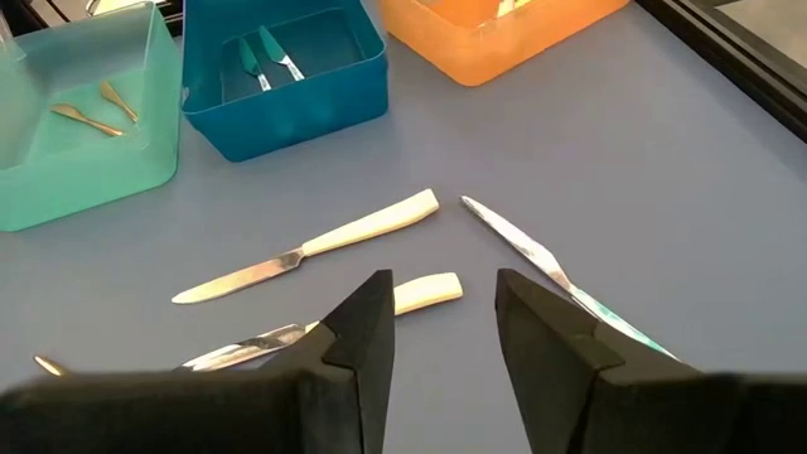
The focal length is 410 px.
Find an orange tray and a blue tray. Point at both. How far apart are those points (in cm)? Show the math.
Orange tray: at (474, 46), depth ≈ 38.1 cm
Blue tray: at (250, 120), depth ≈ 35.6 cm
Gap in the image plane ≈ 21.3 cm
Depth gap = 38.1 - 35.6 = 2.5 cm
Total distance = √(gap in the image plane² + depth gap²) = √(21.3² + 2.5²) = 21.4 cm
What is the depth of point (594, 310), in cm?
26.3
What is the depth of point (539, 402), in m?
0.079
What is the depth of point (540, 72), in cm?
41.0
